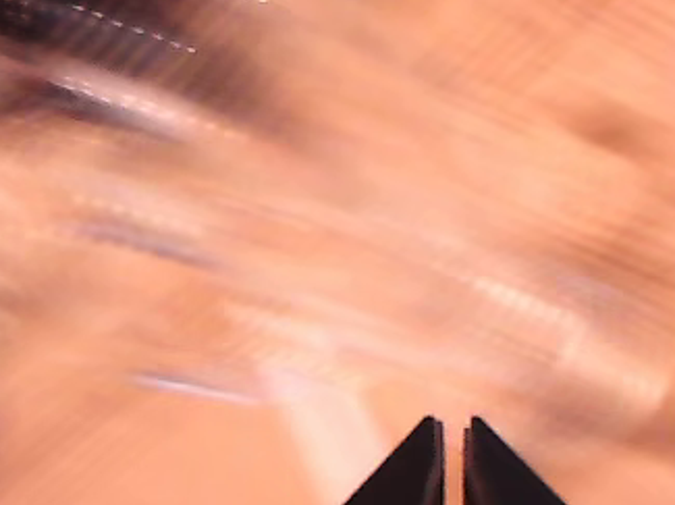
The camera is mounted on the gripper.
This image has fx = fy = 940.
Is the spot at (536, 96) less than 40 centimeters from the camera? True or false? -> True
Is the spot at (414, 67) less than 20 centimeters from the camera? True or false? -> False
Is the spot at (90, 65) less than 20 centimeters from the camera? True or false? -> False
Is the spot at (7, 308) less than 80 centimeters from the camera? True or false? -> True
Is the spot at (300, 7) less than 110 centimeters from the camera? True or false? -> True
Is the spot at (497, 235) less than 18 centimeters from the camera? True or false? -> False
